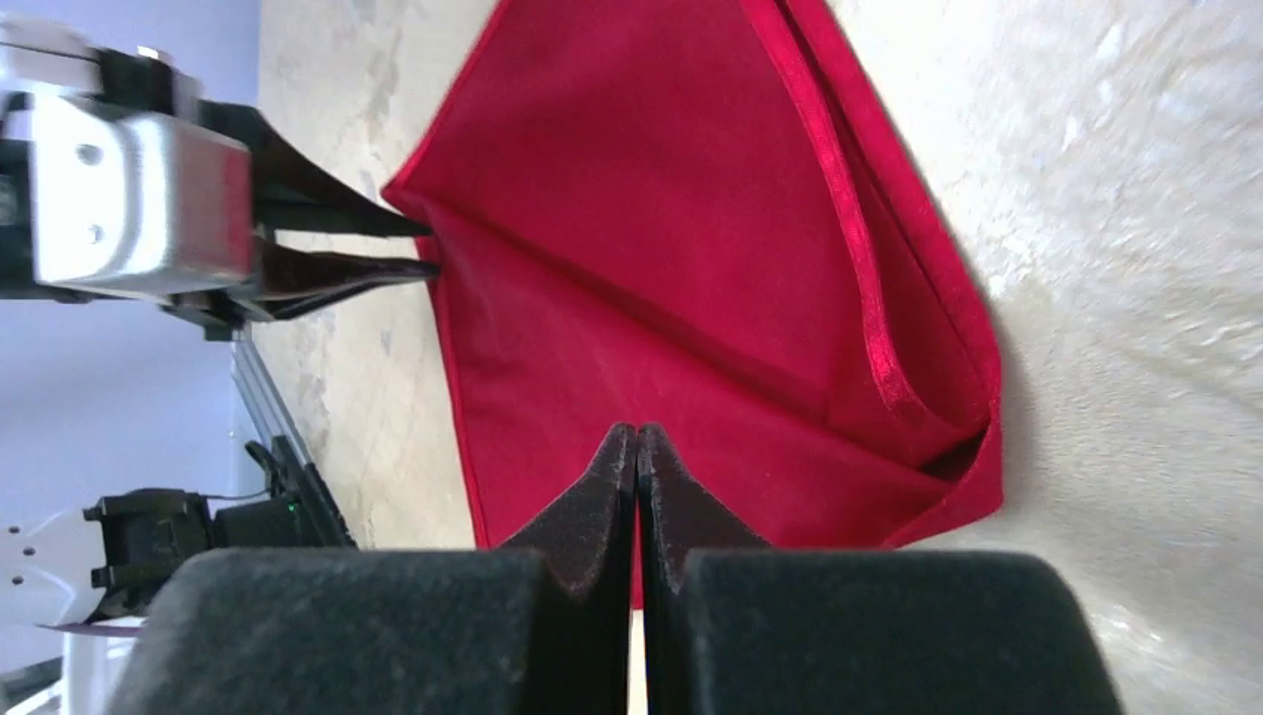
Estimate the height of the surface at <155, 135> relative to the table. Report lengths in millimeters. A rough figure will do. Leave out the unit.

131

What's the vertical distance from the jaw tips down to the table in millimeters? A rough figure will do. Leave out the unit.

55

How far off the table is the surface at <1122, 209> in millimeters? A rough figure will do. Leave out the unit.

0

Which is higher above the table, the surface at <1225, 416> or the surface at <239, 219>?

surface at <239, 219>

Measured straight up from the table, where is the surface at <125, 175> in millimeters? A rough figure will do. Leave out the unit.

137

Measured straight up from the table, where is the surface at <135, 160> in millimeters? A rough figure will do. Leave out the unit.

135

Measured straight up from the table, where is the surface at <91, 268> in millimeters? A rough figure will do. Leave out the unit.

145

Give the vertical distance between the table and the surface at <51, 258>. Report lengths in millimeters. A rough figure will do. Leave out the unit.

152

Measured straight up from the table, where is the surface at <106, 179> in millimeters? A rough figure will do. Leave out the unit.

141

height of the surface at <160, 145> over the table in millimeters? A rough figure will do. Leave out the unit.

130

